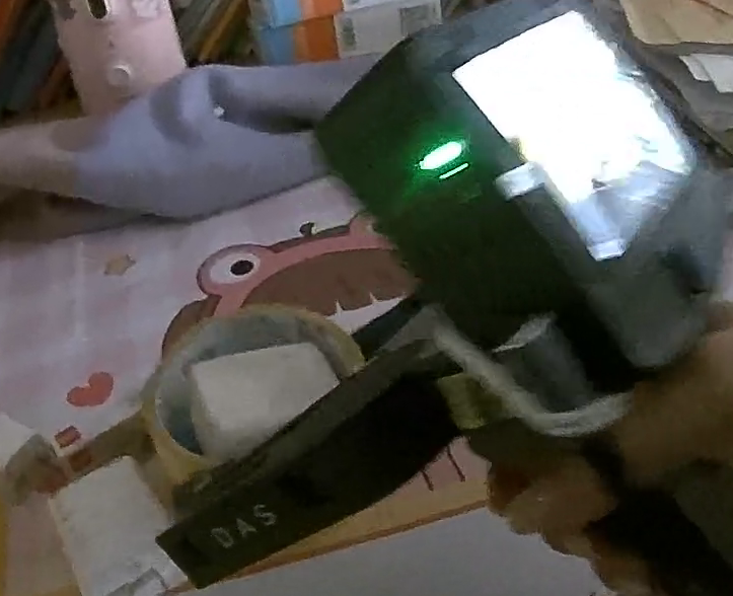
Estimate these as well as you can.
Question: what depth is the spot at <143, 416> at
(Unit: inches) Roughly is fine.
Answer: 12 inches

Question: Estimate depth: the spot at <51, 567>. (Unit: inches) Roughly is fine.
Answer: 11 inches

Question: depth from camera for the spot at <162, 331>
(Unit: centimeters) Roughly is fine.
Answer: 39 centimeters

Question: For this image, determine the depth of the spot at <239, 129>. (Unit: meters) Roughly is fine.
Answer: 0.48 meters

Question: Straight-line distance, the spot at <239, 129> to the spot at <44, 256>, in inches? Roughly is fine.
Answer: 6 inches

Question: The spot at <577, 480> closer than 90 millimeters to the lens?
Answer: No

